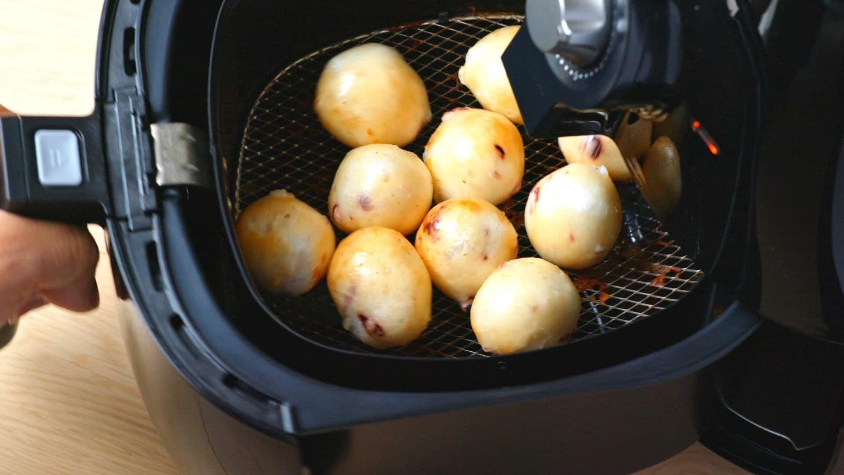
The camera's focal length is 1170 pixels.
**Question:** Quick check: how far is the metal hinge bracket @ (181,155) from the handle release button @ (58,158)? Tell me briefly.
**Answer:** Best guess: 0.048 m.

**Question:** To grasp the metal hinge bracket, what opening width is needed? Tell me briefly.
**Answer:** Something like 0.026 m.

**Question:** Can I get the width of the handle release button @ (58,158)? Tell me briefly.
**Answer:** 0.017 m wide.

**Question:** Quick one: is the pale dough ball @ (380,287) under 0.02 m wide?
**Answer:** No.

**Question:** Determine the physical width of the air fryer basket. Tell me briefly.
**Answer:** Around 0.176 m across.

**Question:** Would you say the air fryer basket or the metal hinge bracket is farther from the camera? Tell me briefly.
**Answer:** That would be the air fryer basket.

